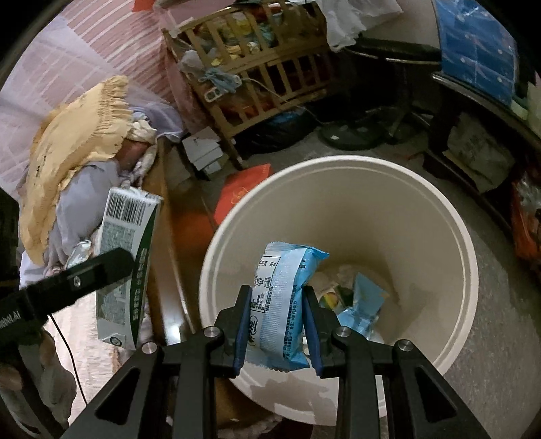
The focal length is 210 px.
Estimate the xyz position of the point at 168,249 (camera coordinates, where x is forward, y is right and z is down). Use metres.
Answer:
(0.251, -0.136, 0.013)

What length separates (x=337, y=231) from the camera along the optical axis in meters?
0.31

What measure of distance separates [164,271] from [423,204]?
1.013ft

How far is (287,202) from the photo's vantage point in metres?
0.26

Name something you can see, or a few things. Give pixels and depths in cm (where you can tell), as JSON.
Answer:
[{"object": "light blue snack wrapper", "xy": [287, 304], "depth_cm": 9.8}, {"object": "wooden crib", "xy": [264, 68], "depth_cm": 71.1}, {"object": "red packet", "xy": [243, 192]}, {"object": "bin", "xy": [388, 209], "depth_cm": 23.5}]

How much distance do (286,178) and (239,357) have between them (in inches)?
8.28

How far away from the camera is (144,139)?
411 millimetres

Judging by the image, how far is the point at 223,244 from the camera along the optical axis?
227 millimetres

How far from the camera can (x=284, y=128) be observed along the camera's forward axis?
94.9cm

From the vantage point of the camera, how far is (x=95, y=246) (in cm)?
35.9

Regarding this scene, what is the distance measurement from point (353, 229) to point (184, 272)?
24.5 cm

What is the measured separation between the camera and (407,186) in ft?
0.62

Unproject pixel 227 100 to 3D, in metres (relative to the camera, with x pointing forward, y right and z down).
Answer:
(0.782, -0.204, -0.632)

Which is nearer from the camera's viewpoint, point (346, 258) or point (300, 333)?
point (300, 333)

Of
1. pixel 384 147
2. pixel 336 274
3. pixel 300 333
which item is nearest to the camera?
pixel 300 333

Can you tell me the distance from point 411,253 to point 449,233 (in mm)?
91

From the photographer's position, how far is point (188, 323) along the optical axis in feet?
0.59

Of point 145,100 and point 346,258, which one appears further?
point 145,100
